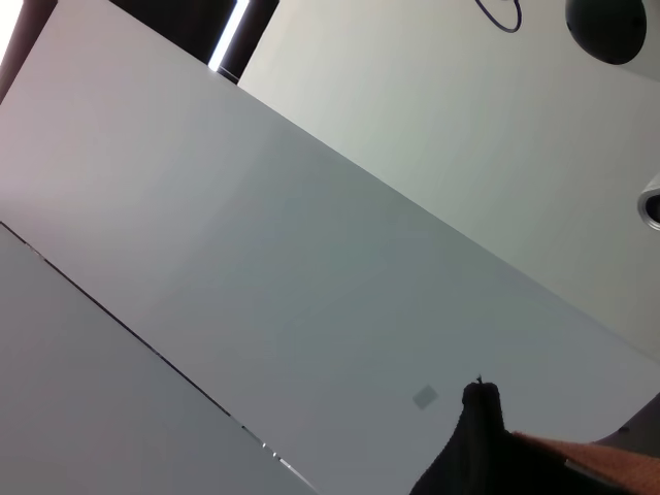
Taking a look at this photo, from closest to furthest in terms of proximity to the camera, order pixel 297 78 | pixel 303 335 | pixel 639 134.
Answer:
pixel 303 335
pixel 639 134
pixel 297 78

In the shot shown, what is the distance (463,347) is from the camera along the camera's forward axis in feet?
2.647

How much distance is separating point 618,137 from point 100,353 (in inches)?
50.82

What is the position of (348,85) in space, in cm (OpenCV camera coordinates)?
(6.9, -45.7, 173.9)

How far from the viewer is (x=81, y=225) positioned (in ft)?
3.142

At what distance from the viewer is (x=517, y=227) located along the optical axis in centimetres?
155.3

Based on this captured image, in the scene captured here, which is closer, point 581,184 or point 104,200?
point 104,200

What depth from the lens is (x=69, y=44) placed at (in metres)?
1.002

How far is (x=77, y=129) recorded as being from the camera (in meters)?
0.979

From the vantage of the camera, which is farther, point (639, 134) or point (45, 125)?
point (639, 134)

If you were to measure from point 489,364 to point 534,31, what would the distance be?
115.9 cm

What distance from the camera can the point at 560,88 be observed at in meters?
1.590

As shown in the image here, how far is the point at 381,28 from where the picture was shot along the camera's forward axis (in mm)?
1745

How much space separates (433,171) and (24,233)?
101.4 centimetres

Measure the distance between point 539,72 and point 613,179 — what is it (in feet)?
1.075

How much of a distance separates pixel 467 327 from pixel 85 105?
0.664 metres

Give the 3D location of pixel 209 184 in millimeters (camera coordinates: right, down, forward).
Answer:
(-165, -97, 916)

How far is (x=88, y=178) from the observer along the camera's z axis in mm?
964

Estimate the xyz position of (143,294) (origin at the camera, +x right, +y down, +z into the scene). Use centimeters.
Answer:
(-26.2, 6.5, 92.2)

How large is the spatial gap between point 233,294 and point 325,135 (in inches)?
37.18

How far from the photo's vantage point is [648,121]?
1502mm

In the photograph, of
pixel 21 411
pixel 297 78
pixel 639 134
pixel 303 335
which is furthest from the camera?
pixel 297 78

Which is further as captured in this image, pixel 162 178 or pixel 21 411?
pixel 162 178
